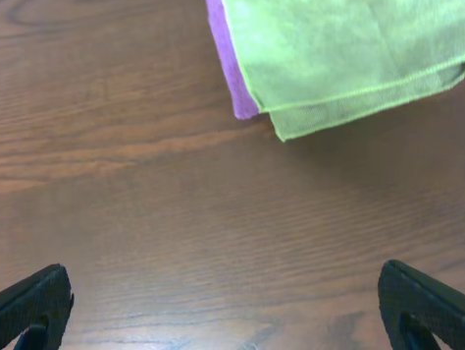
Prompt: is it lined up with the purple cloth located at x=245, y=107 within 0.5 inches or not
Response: no

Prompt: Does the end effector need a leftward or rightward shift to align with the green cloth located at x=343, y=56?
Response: right

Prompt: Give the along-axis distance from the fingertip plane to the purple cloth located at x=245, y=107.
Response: 25.5 centimeters

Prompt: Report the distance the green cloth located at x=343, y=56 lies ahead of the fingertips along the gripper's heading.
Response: 25.7 centimeters

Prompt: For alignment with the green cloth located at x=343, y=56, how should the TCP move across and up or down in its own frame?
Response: right by 12.1 centimeters, up by 4.5 centimeters

